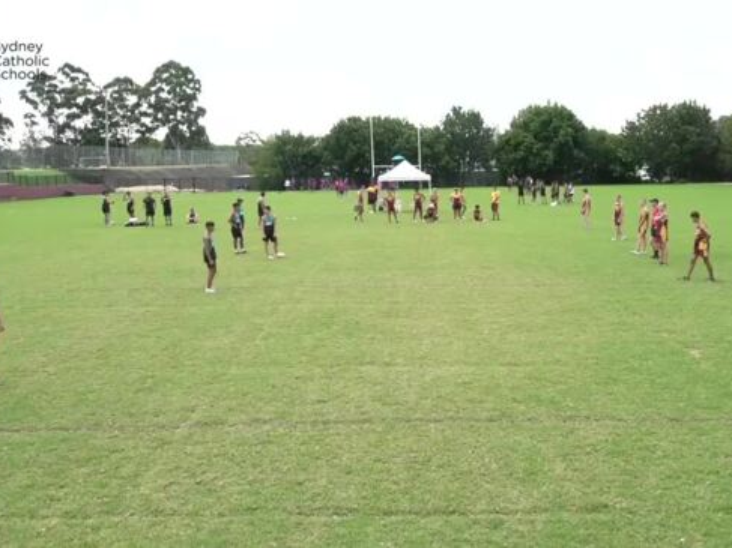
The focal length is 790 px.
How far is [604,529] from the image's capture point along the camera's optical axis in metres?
5.20

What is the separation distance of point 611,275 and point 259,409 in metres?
10.7

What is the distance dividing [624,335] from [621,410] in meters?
3.49

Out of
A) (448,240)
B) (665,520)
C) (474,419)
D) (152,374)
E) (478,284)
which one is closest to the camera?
(665,520)

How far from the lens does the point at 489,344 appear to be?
10.5m

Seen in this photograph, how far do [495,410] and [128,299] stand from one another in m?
9.24

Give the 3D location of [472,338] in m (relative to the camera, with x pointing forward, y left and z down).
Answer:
(10.96, -1.50, 0.91)

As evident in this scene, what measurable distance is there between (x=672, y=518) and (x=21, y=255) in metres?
21.3

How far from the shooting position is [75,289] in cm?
1645

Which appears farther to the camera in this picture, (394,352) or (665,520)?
(394,352)

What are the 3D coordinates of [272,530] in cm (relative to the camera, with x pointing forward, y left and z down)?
(535, 63, 174)

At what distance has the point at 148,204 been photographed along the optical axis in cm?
3233

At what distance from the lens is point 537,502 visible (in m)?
5.63

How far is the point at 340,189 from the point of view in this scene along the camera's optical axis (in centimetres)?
6046

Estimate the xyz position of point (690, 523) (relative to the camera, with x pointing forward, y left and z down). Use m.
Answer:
(5.25, -2.21, 1.70)

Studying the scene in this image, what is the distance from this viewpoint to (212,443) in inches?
278

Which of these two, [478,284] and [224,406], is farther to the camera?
[478,284]

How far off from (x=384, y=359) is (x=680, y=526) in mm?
5070

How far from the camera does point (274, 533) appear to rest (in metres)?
5.32

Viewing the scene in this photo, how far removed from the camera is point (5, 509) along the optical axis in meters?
5.81

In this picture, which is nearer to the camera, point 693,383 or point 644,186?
point 693,383

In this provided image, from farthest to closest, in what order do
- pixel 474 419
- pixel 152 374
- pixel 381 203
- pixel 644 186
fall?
pixel 644 186, pixel 381 203, pixel 152 374, pixel 474 419

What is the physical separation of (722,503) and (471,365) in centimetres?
420
